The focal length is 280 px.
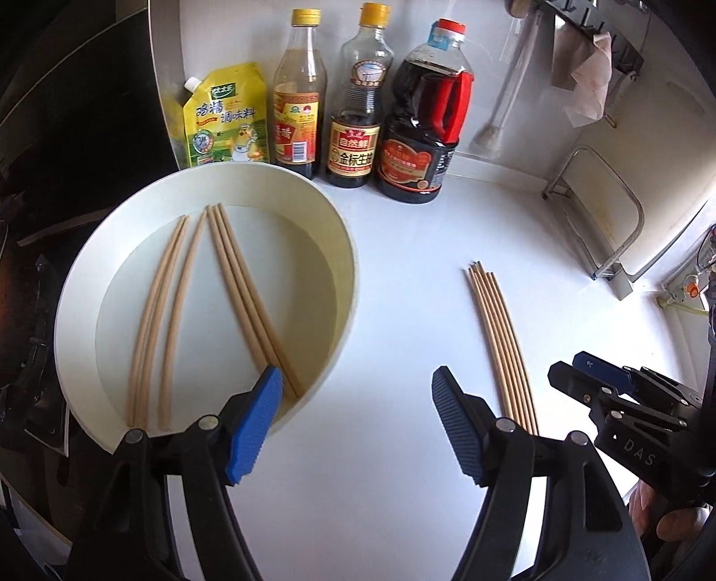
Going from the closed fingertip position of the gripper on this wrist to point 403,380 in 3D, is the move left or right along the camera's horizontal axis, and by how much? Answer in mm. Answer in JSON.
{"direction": "right", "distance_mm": 41}

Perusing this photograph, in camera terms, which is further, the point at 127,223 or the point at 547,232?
the point at 547,232

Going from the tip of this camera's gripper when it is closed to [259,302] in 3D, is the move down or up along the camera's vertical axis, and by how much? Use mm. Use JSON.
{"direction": "up", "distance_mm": 32}

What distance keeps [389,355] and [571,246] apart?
420 millimetres

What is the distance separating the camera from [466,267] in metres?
0.313

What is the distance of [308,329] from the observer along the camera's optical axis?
0.221 meters

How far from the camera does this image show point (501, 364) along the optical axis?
0.820 feet

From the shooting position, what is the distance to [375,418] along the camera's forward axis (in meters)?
0.213

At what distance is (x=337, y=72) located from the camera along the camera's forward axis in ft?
0.798

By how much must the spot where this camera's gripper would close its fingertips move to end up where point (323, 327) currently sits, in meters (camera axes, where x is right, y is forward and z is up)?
(-0.028, 0.094, 0.012)

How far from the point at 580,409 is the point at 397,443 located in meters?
0.241

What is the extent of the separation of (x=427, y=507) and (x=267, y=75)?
50.8cm

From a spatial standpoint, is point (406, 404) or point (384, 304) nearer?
point (406, 404)

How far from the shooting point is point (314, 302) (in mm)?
235

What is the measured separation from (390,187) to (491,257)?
0.164 meters

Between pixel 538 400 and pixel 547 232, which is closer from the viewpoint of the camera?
pixel 538 400

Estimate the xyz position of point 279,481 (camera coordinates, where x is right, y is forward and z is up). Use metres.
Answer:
(-0.062, 0.176, -0.144)

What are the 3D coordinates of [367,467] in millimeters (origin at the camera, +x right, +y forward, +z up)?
(8, 191, -136)

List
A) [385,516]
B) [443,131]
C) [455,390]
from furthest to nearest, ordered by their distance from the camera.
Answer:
[443,131] → [385,516] → [455,390]

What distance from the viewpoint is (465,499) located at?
0.180 m

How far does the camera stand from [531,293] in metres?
0.309

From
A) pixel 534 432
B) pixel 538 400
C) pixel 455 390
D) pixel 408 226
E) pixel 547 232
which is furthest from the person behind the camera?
pixel 547 232

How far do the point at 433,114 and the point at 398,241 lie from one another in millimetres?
166

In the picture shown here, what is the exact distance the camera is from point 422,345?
10.00 inches

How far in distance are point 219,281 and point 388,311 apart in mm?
165

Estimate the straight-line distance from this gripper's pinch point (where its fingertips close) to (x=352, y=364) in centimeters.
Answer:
10.8

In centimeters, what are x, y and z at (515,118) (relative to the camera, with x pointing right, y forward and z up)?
(26.2, 32.5, 30.1)
